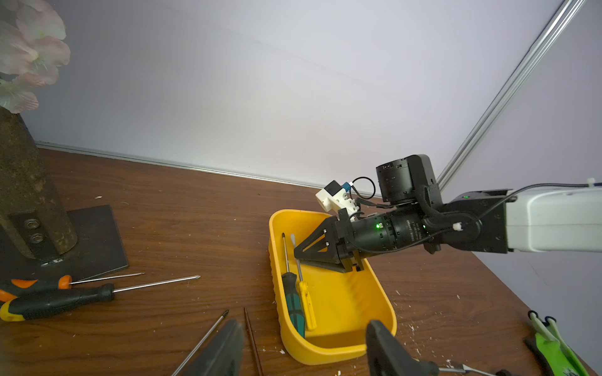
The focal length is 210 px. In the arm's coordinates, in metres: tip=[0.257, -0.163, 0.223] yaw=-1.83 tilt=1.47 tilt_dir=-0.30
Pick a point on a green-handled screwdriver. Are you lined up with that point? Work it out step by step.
Green-handled screwdriver: at (295, 309)
Where the gripper would land if lowered vertically: below the picture
Error right in the picture ≈ 0.051 m
Error up in the picture ≈ 0.118 m
Picture right, in the arm's axes = (cos(yaw), sin(yaw)) = (cos(-1.83), sin(-1.83)) = (-0.256, -0.967)
Picture up, in the arm's axes = (-sin(yaw), cos(yaw)) = (0.967, -0.256)
Move = error right × picture right + error up × picture up = 0.051 × (-0.256, -0.967) + 0.118 × (0.967, -0.256) = (0.101, -0.080) m
Goal = tip + move = (0.257, -0.163) + (0.101, -0.080) = (0.358, -0.243) m
Distance to move = √(0.101² + (-0.080)²) = 0.129 m
Lined up (within 0.02 m)? 0.129 ≥ 0.02, so no
